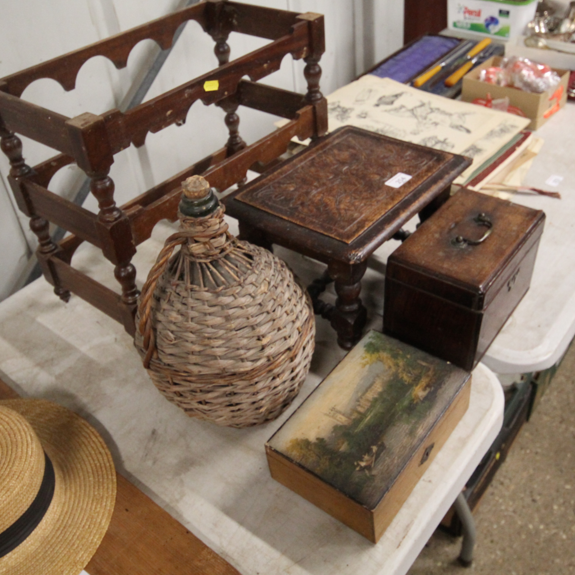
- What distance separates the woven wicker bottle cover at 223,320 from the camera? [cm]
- 97.1 cm
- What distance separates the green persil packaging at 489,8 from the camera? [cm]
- 192.3 cm
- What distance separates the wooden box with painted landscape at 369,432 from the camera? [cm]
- 101.0 cm
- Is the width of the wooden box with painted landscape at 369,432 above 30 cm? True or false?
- false
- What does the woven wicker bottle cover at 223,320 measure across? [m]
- 0.220 m
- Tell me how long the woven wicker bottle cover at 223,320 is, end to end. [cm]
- 31.4 cm
